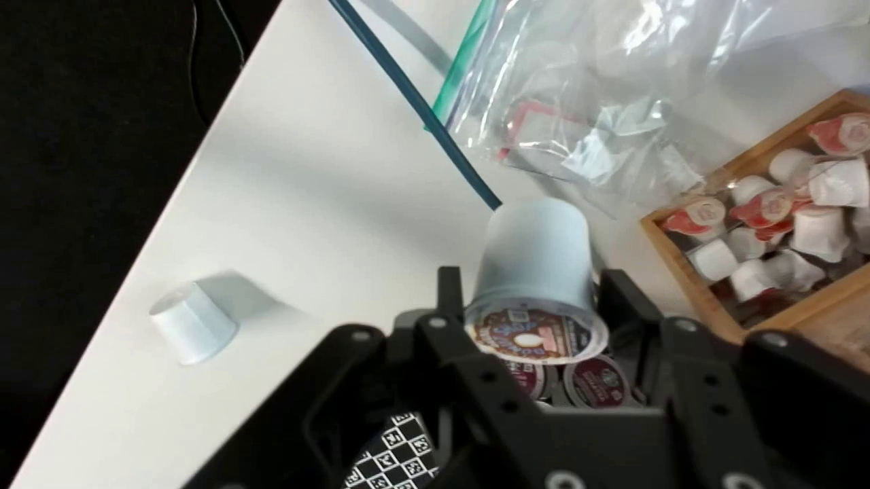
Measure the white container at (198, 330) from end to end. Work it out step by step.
True size: about 5.6 cm
Opposite edges: (174, 291), (214, 353)
Size in pixels = sqrt((214 - 174)^2 + (353 - 291)^2) = 74 px
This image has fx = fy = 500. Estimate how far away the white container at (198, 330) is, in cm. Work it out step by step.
Depth = focal length * true size / size in pixels = 500 * 5.6 / 74 = 37.8 cm
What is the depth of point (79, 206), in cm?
124.2
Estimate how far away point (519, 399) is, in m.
0.090
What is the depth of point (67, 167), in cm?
118.9
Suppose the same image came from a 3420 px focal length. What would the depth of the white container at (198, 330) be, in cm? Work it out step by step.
Depth = focal length * true size / size in pixels = 3420 * 5.6 / 74 = 258.8 cm
